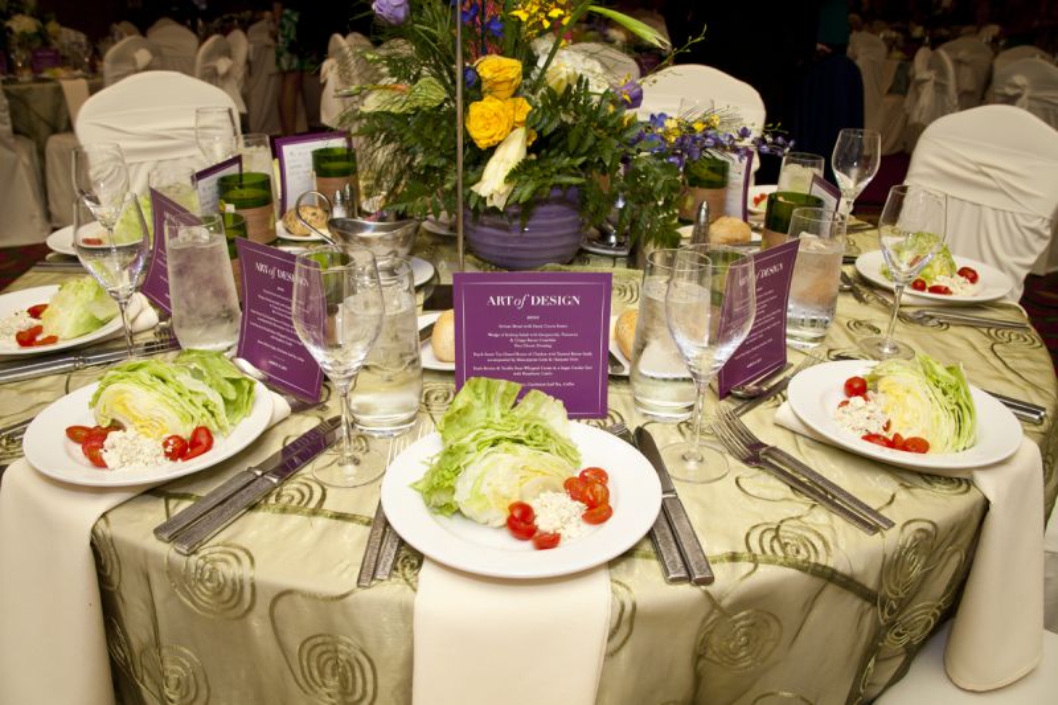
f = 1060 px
1. Tell me the width of the wine glass at [339, 336] in the real world. (Unit: millimetres) Just the number.
69
2. distance camera the silver dinner knife at [249, 476]
(Unit: millimetres) Just the number.
967
3. Give me the range from the camera to the wine glass at [339, 336]. (Unit: millimetres) Just the number.
942
